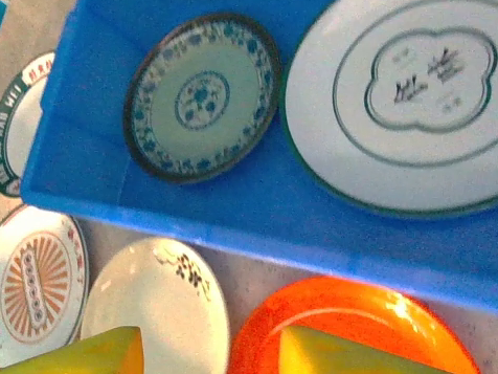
Input: If the bright-blue plastic bin @ (339,228) were pushed to the left in the image, would it end up nearer the photo's centre?
Output: Yes.
Input: Gust hitting the white sprig plate @ (172,317) on its outward-facing side: would it move left or right in the photo?
Output: Right.
Input: Would lifting the white sprig plate @ (172,317) straight up in the picture leave it on the left side of the image?
Output: Yes.
